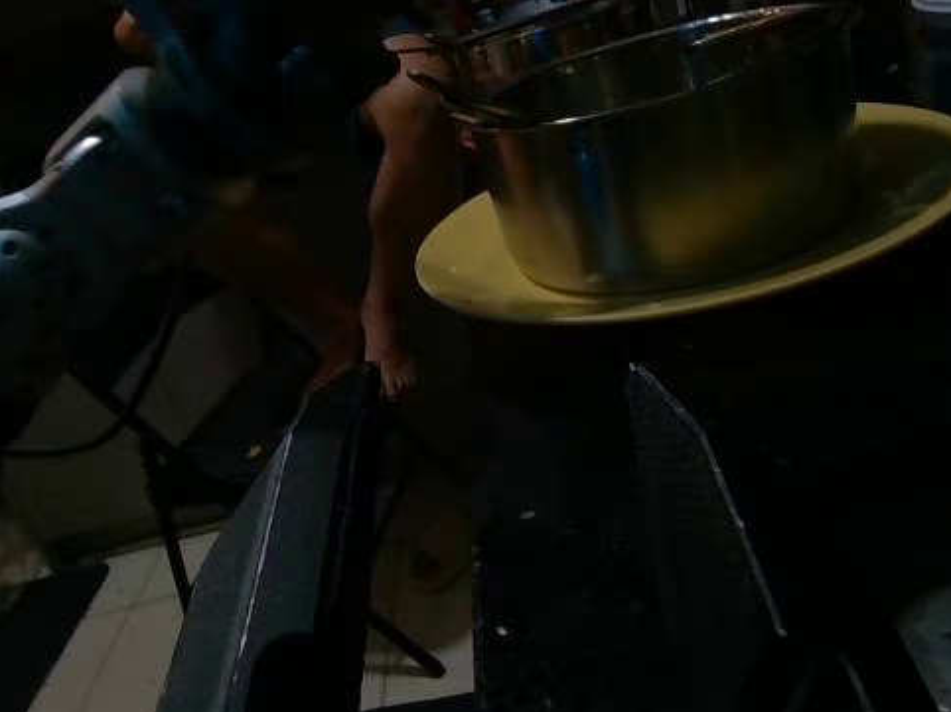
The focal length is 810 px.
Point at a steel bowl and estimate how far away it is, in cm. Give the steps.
Pixel: (679, 158)
Edges: (496, 206), (853, 111)
Size in the image = √((853 − 496)² + (206 − 111)²) = 369 px
Real size ≈ 12.0 cm
Depth = focal length × real size ÷ size in the image = 810 × 12.0 ÷ 369 = 26.3 cm
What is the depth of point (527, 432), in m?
0.225
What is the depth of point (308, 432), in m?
0.088
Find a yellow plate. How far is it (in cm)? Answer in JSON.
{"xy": [924, 158], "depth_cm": 27.2}
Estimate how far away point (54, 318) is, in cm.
28.2
